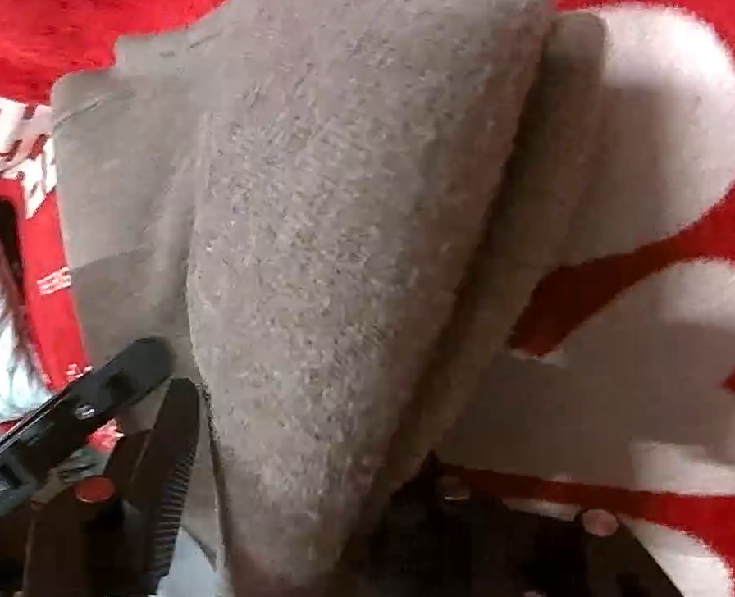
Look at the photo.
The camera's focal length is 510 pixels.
**Question:** Which has the larger depth value, point x=410, y=201 or point x=130, y=10?
**Answer:** point x=130, y=10

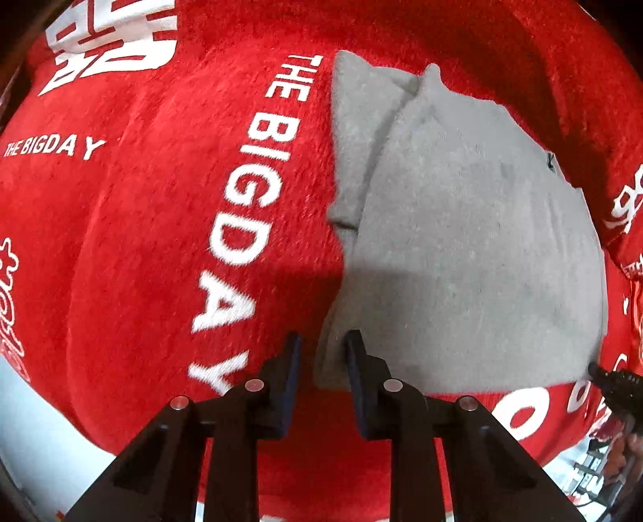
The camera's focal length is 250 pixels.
**Question:** Which has the larger depth value, point x=209, y=77 or point x=317, y=292?
**Answer:** point x=209, y=77

